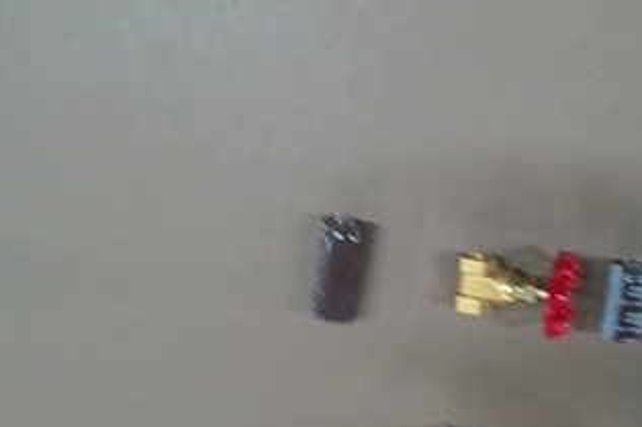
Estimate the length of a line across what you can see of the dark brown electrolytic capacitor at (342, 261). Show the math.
Physical size ≈ 6.5 cm
Opposite edges: (335, 322), (348, 217)
Apparent size = √((348 − 335)² + (322 − 217)²) = 106 px
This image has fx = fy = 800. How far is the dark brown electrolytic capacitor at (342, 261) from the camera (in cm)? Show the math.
Distance from the camera = focal length × physical size ÷ apparent size = 800 × 6.5 ÷ 106 = 49.1 cm
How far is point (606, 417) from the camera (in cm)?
52.4
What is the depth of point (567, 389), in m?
0.52
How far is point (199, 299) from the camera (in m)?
0.51
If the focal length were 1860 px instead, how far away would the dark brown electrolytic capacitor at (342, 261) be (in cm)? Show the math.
Distance from the camera = focal length × physical size ÷ apparent size = 1860 × 6.5 ÷ 106 = 114.1 cm
